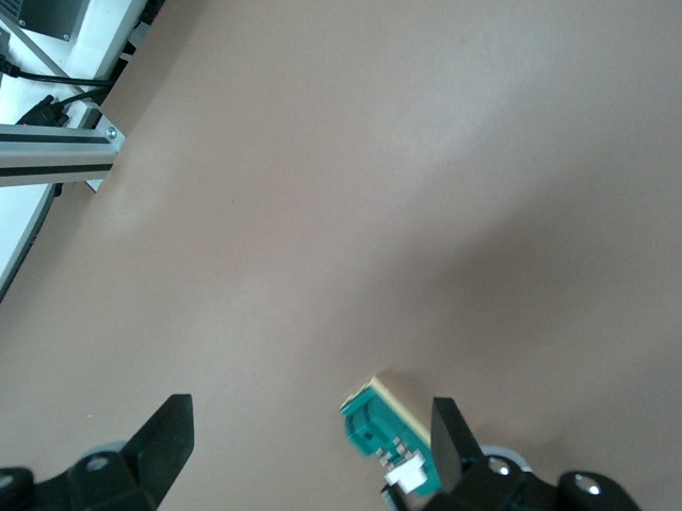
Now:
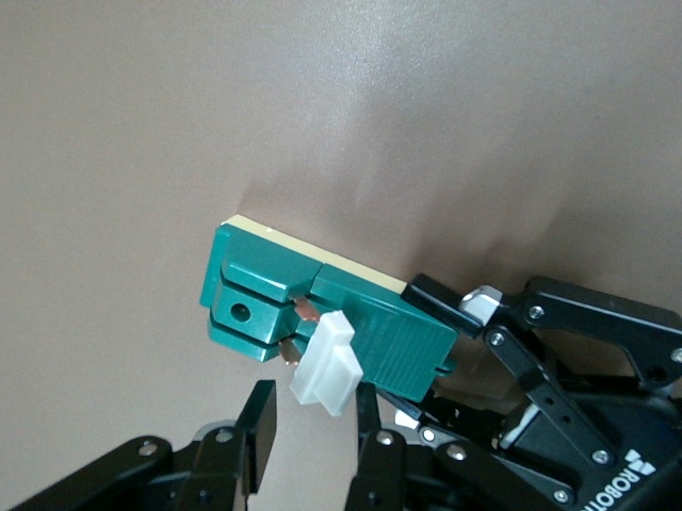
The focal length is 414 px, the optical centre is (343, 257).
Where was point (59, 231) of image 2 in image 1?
[275, 333]
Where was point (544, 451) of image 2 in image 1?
out of view
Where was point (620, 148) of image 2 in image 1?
[549, 439]
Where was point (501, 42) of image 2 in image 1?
[522, 380]
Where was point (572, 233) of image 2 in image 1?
[516, 459]
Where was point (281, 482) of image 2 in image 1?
[319, 496]
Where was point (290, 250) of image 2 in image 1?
[394, 411]
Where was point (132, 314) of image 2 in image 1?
[289, 386]
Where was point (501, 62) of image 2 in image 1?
[519, 386]
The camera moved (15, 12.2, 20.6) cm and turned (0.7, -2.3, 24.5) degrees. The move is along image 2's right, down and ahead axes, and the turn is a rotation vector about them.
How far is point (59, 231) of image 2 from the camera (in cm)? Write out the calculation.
Same point in image 1: (275, 333)
Lens distortion: small
Without the rotation = (275, 333) rotated by (-0.7, 2.3, -24.5) degrees = (330, 356)
Parallax in x = 330 - 59 = 271 px
Pixels from centre = 330 - 343 = -13 px
Depth = (focal length * move right - pixels from centre * move ahead) / parallax = (414 * 15 - (-13) * 20.6) / 271 = (6210 - (-267.8)) / 271 = 6477.8 / 271 = 23.9 cm
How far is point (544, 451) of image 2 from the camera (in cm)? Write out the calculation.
Same point in image 1: out of view, so can't triangulate
Depth ~ 17.4 cm
